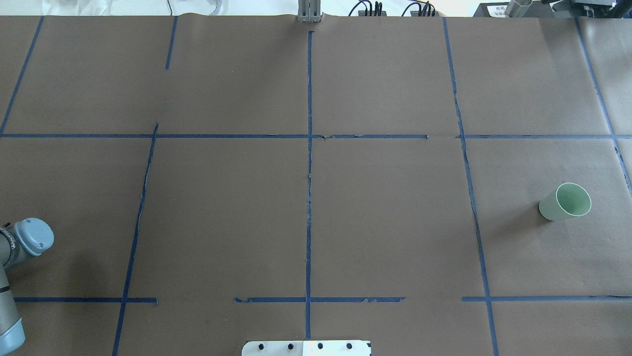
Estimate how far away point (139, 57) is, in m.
0.979
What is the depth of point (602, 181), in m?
0.860
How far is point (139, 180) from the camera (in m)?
0.851
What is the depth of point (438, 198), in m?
0.844
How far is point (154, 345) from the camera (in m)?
0.718
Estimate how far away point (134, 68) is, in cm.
97.1
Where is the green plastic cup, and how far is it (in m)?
(549, 208), 0.790 m
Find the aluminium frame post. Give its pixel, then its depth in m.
(308, 11), 0.990 m
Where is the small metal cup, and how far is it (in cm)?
(513, 9), 107.9 cm
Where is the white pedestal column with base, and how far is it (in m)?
(280, 347), 0.710 m
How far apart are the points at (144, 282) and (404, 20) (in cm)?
99.3
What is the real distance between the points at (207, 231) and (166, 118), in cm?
33.1
